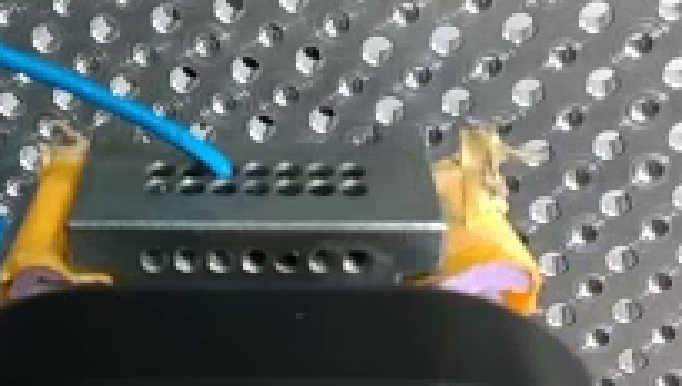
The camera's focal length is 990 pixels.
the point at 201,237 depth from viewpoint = 116 mm
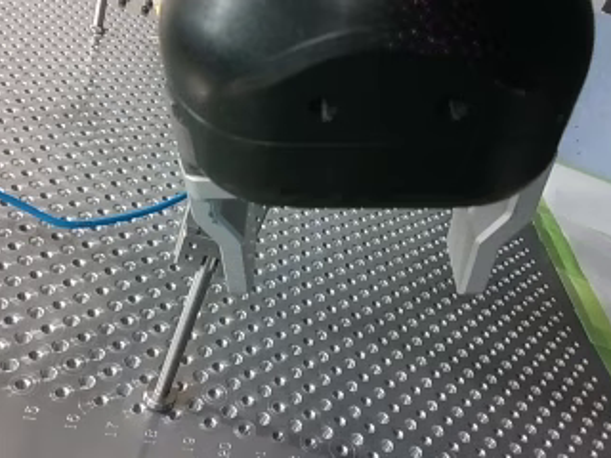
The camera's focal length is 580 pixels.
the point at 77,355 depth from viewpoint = 328 mm
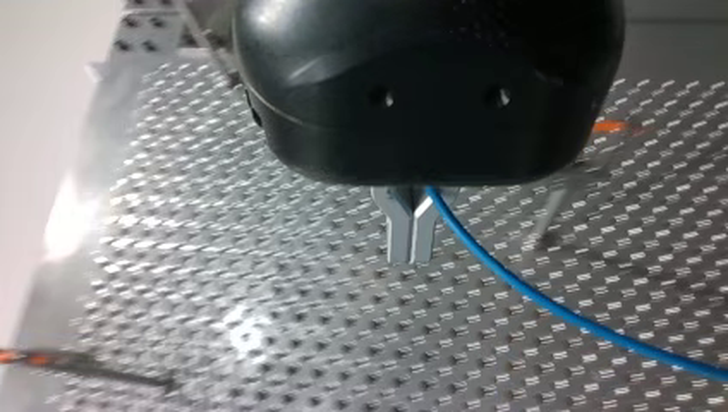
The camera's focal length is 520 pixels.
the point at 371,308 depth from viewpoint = 399 mm
